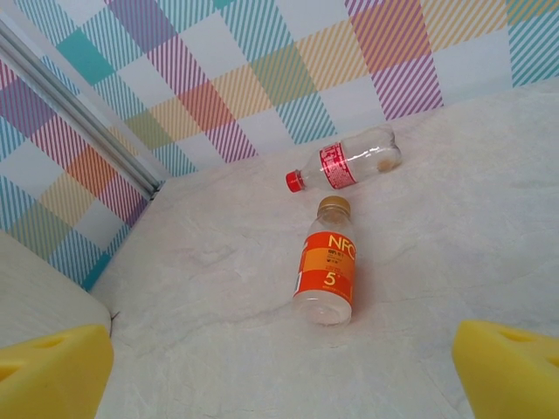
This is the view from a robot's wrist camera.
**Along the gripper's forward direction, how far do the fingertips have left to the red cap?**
roughly 39.5 cm

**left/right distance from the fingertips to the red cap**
right 2.6 cm

